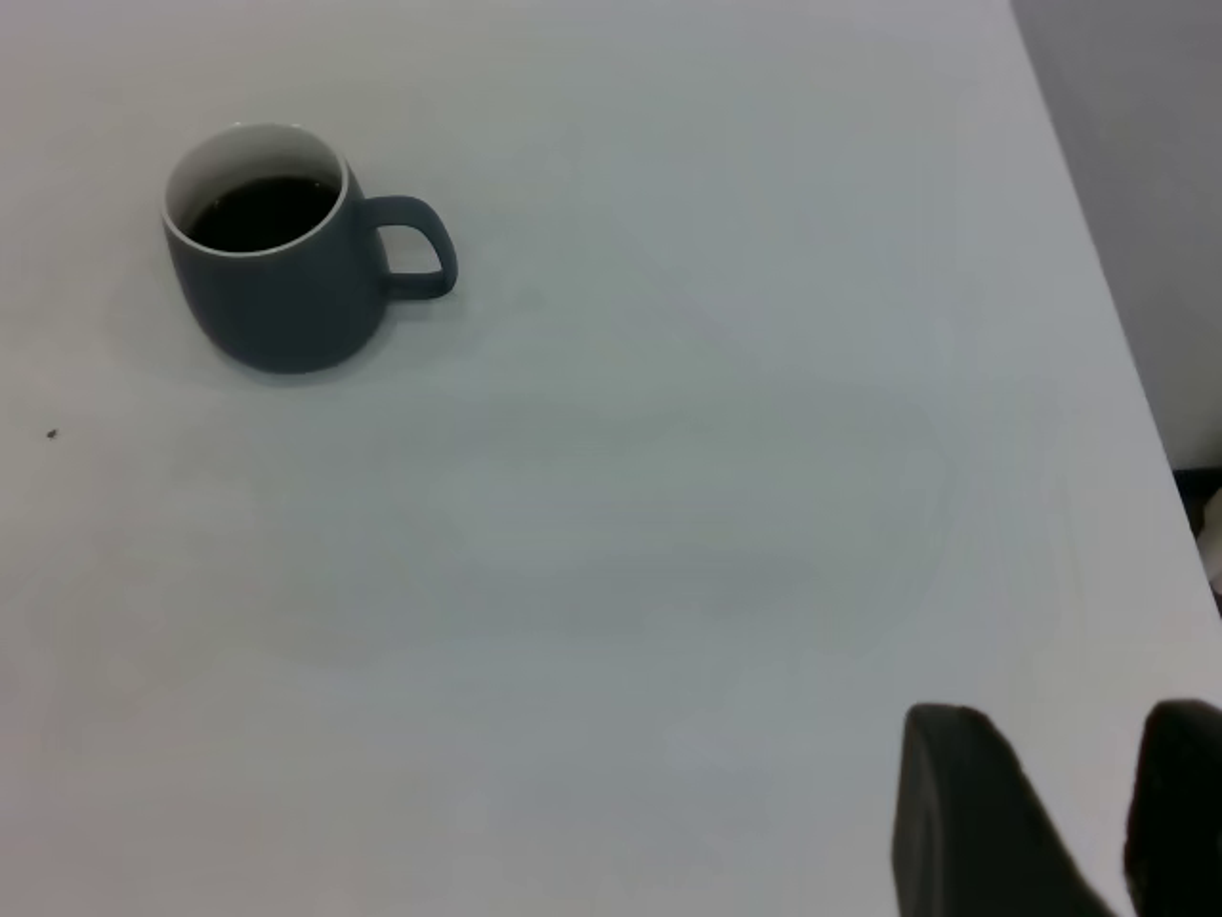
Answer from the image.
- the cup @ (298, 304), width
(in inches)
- The real-world width of the cup @ (298, 304) is close to 3.7 inches.
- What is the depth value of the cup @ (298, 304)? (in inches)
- The depth of the cup @ (298, 304) is 20.5 inches.
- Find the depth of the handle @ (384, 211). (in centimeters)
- The range from the camera to the handle @ (384, 211) is 55.3 centimeters.
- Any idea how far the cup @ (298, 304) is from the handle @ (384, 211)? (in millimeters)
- The Euclidean distance from the cup @ (298, 304) to the handle @ (384, 211) measures 67 millimeters.
